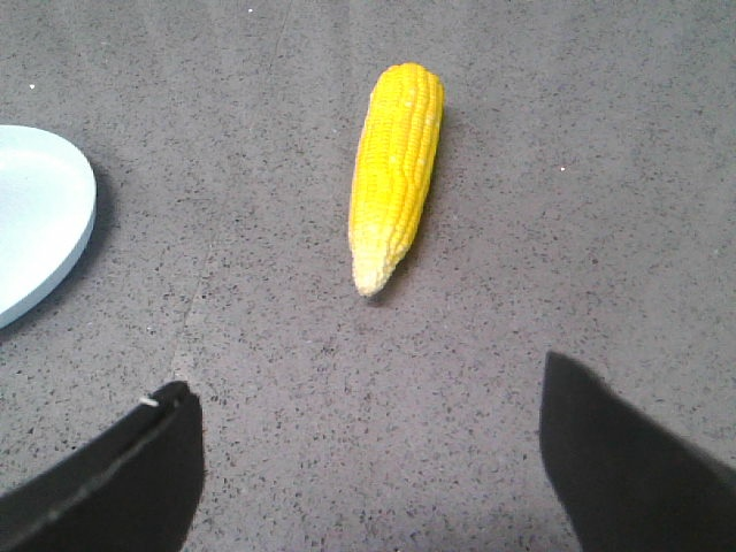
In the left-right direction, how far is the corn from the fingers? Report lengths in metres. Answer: 0.014 m to the right
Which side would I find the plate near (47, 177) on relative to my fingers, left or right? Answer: left
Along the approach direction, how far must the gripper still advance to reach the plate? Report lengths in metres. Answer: 0.292 m
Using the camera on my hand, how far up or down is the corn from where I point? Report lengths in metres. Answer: 0.009 m up
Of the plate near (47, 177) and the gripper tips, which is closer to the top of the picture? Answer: the plate near (47, 177)
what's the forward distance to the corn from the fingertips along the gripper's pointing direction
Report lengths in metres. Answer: 0.242 m
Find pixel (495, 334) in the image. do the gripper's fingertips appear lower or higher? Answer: lower
